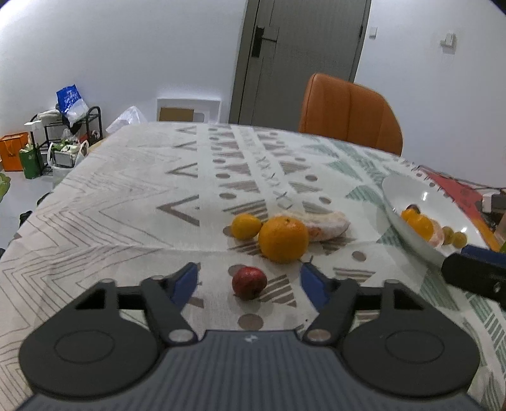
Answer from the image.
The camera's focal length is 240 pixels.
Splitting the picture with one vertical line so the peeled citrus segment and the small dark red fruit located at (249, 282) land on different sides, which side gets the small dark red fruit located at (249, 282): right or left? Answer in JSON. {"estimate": "left"}
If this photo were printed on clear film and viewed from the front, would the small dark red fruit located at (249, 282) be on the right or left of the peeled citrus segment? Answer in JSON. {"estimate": "left"}
